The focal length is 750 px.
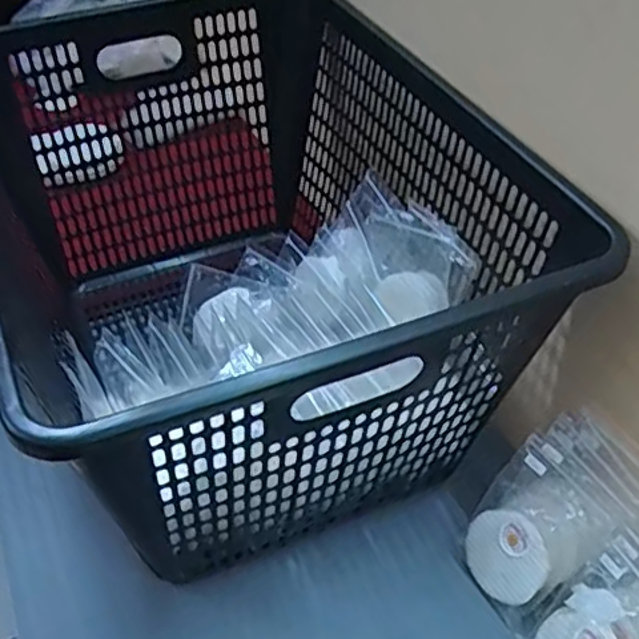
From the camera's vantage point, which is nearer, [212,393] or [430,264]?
[212,393]

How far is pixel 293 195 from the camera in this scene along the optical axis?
0.980 meters

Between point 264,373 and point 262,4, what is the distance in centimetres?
57.0

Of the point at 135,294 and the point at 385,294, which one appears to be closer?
the point at 385,294

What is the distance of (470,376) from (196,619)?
0.354m

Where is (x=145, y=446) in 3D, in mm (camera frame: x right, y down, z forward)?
(-103, 76, 438)

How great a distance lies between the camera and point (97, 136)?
87.0cm

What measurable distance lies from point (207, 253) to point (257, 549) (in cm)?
44.6

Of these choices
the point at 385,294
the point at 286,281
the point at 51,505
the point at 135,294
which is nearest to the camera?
the point at 385,294

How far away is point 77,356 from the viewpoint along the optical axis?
2.209 ft

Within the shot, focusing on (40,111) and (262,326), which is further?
(40,111)

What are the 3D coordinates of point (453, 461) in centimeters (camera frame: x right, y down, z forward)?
(12.4, 13.2, 69.8)

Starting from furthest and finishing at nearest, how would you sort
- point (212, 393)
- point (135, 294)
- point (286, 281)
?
point (135, 294)
point (286, 281)
point (212, 393)

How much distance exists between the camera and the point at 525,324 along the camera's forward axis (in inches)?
20.86

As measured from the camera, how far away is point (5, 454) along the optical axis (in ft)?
5.391

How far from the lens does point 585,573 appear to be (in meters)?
0.596

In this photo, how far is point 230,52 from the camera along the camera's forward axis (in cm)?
86.6

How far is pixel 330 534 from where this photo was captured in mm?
688

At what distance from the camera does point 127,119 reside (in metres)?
0.874

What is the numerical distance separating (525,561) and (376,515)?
0.465 feet

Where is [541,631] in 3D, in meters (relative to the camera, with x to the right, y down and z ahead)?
(0.178, 0.251, 0.600)

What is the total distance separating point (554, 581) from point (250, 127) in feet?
2.021
